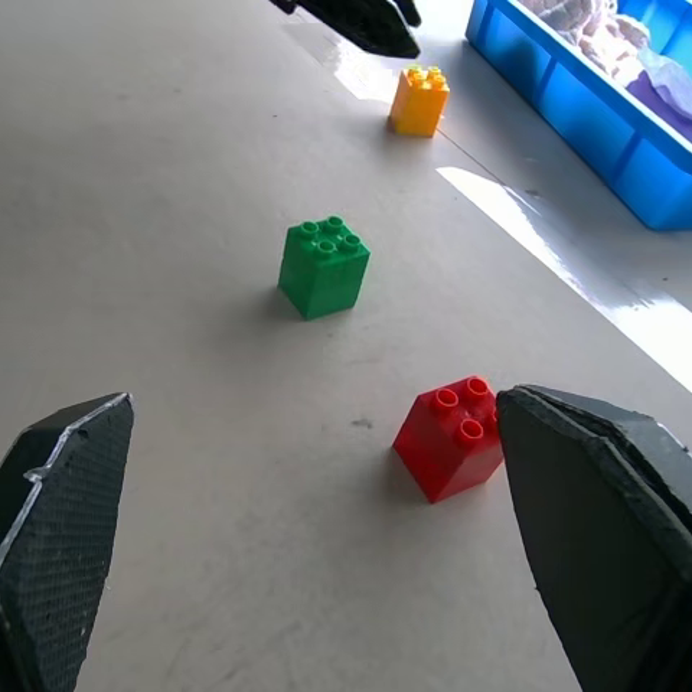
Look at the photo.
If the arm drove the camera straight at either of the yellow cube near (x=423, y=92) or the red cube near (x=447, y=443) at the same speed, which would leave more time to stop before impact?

The yellow cube

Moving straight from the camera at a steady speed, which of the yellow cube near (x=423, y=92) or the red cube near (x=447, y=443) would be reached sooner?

The red cube

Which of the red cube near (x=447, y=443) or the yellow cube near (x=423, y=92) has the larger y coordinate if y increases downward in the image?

The red cube

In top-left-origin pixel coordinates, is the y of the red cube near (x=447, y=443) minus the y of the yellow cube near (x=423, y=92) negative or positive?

Positive

